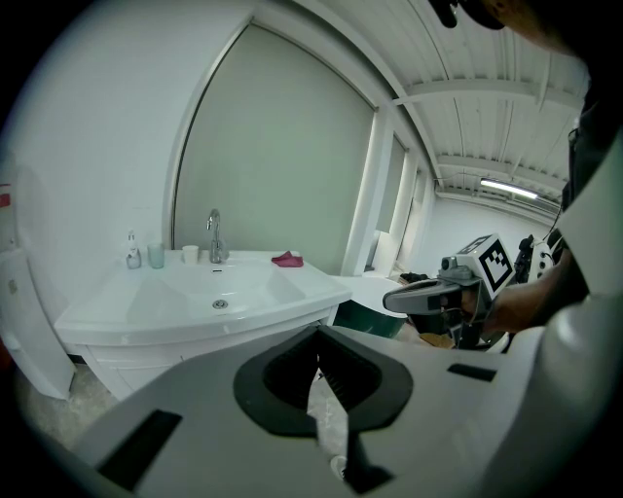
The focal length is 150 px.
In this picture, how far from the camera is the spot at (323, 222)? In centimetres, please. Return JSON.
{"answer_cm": 132.5}
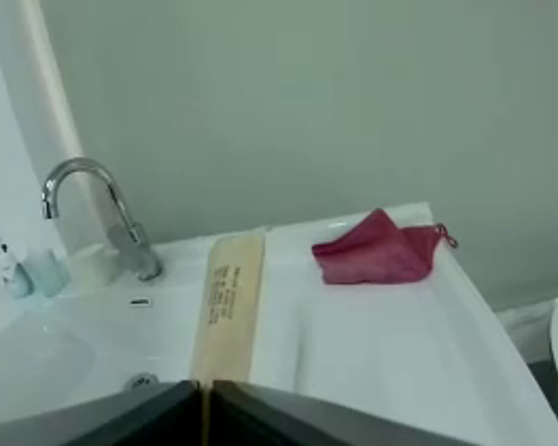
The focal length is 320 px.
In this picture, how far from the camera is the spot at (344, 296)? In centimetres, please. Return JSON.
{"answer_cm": 44.5}
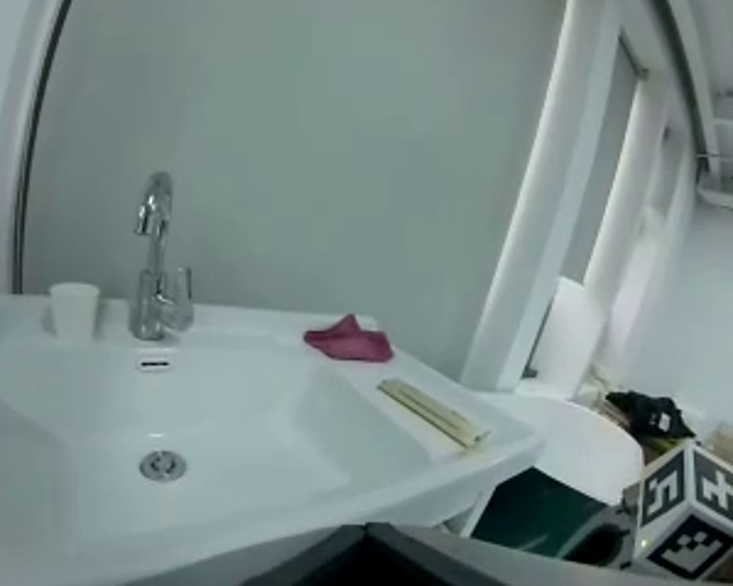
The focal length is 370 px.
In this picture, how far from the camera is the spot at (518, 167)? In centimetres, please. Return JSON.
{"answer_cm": 143.0}
